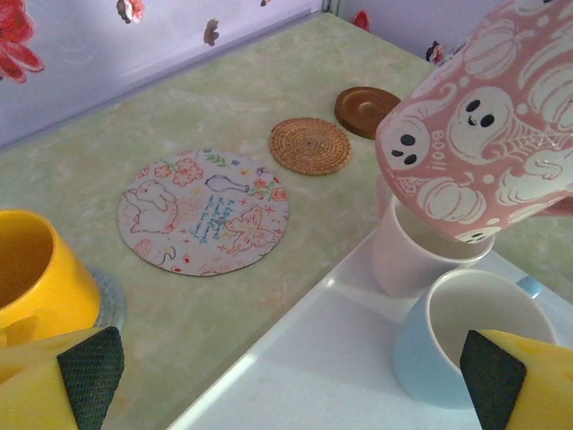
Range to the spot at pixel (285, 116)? ~49.6 cm
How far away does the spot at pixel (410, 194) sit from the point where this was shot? ~18.6 cm
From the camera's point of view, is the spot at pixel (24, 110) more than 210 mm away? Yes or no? yes
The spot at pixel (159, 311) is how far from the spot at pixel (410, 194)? ~24.2 cm
